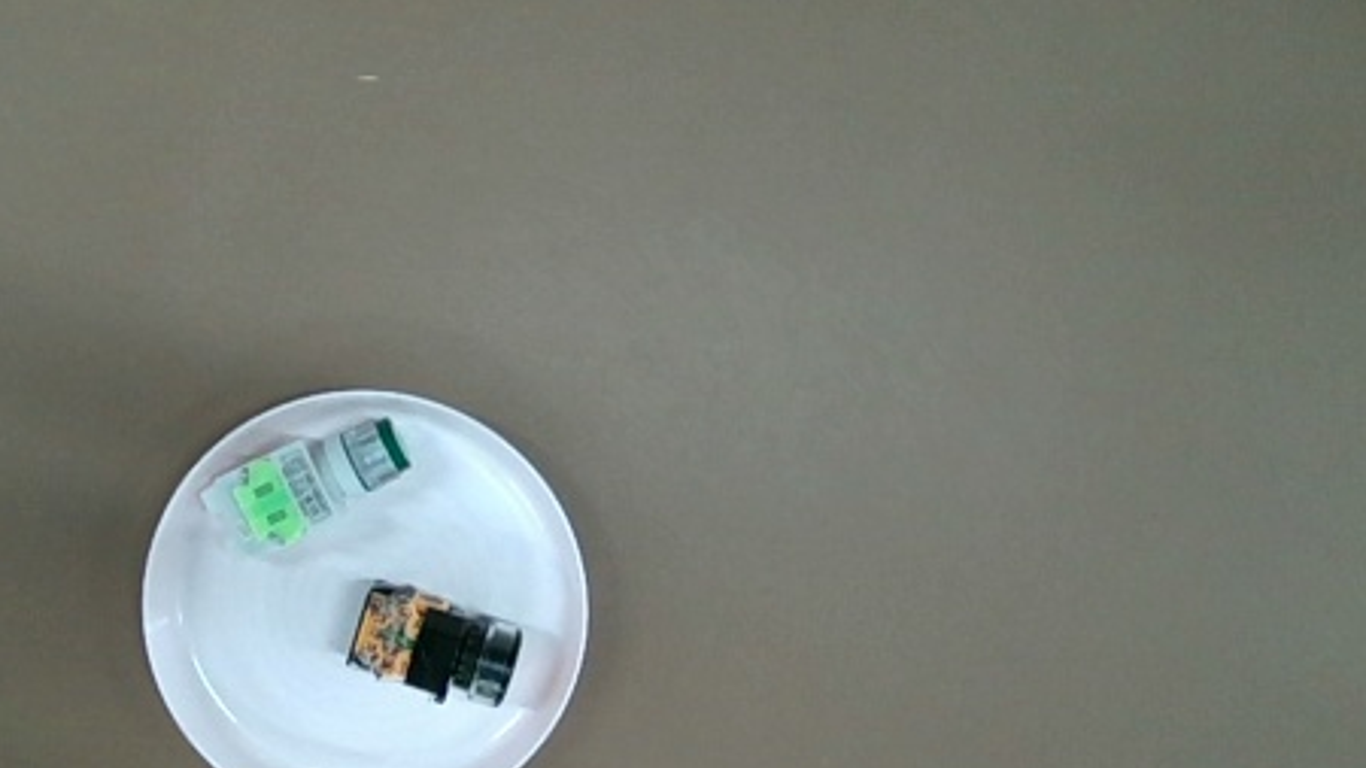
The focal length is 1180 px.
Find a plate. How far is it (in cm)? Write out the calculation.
Position in the image: (250, 626)
Opposite edges: (144, 608), (587, 608)
Size in the image = 587 - 144 = 443 px
Physical size ≈ 18.4 cm
Distance = focal length * physical size / size in the image = 1180 * 18.4 / 443 = 49.0 cm
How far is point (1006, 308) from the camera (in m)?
0.490
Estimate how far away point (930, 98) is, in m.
0.479
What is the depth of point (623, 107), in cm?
47.7
